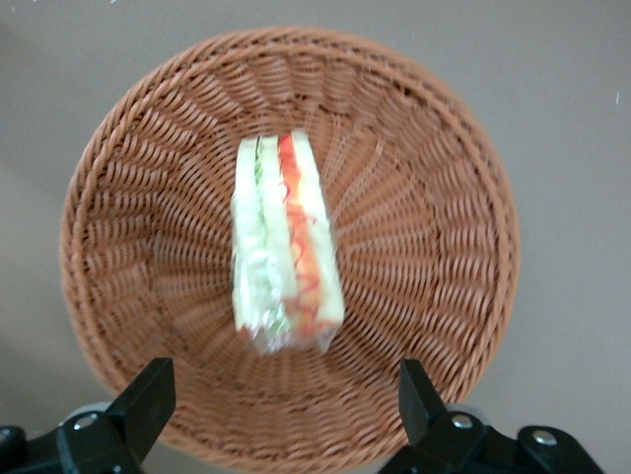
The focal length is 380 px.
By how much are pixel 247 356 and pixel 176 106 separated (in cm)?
18.5

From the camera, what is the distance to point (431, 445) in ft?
0.31

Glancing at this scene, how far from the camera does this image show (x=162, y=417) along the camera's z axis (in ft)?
0.45

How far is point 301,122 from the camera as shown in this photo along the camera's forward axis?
276 mm

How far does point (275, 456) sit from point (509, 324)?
20.5 cm

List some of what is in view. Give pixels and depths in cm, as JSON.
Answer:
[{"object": "sandwich", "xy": [284, 247], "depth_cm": 19.0}, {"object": "basket", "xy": [444, 197], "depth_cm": 27.2}]

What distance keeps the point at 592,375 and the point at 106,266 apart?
0.38 m

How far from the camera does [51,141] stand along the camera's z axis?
286mm

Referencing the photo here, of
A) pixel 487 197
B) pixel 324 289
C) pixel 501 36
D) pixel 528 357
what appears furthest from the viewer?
pixel 528 357

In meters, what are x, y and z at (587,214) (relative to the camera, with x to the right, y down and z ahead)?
(0.210, -0.021, 0.297)

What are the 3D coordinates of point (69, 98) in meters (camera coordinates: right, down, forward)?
(-0.185, -0.107, 0.283)

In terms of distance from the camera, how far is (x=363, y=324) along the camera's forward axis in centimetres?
29.2

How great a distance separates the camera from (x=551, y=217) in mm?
297

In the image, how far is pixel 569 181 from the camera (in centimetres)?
29.4

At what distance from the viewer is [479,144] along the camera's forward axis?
9.39 inches

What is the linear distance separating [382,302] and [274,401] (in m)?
0.11

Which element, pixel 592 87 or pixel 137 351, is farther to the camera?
pixel 592 87

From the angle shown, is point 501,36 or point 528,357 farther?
point 528,357
